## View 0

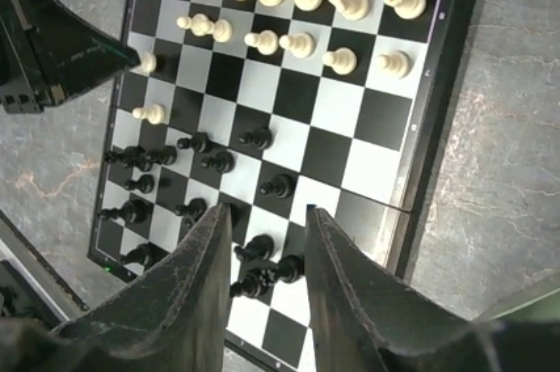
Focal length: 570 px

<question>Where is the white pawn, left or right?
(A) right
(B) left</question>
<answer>A</answer>
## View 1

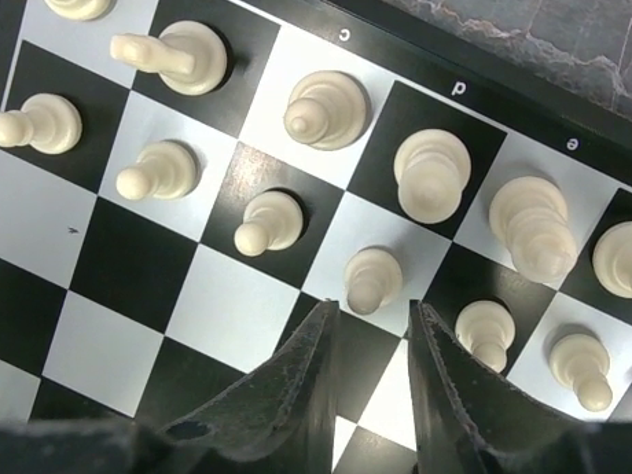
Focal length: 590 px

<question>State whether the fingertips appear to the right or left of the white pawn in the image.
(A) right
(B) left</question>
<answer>A</answer>
